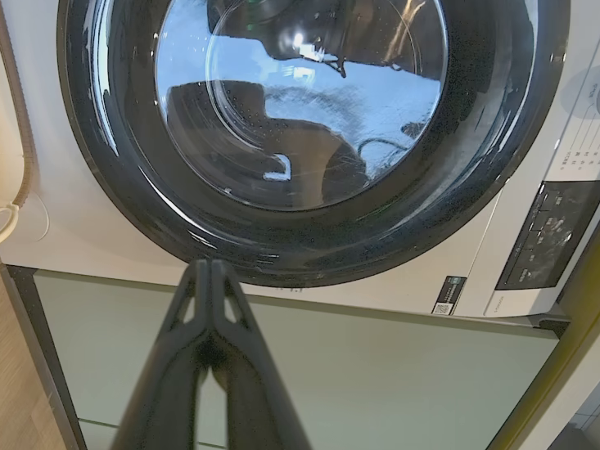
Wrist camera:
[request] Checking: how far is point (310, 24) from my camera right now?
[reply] ~40.8 centimetres
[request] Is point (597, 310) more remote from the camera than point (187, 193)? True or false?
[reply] True
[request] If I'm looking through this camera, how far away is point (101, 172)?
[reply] ~42.6 centimetres
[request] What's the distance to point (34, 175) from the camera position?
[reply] ~47.7 centimetres
